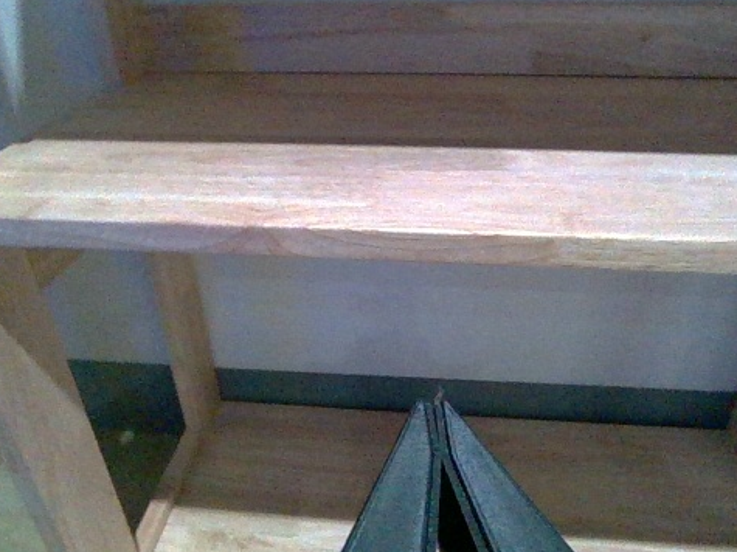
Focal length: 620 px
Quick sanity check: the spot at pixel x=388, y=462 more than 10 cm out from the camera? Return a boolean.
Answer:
false
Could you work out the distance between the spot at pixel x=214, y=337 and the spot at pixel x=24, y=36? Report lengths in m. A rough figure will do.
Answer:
Just about 0.39 m.
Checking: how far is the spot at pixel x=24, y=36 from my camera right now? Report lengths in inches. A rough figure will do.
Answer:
Somewhere near 17 in.
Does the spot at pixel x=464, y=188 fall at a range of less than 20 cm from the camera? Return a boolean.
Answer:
false
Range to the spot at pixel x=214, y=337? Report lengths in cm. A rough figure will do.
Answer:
The spot at pixel x=214, y=337 sits about 72 cm away.
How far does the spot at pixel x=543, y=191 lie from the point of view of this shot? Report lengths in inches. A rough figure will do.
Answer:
Maybe 12 in.
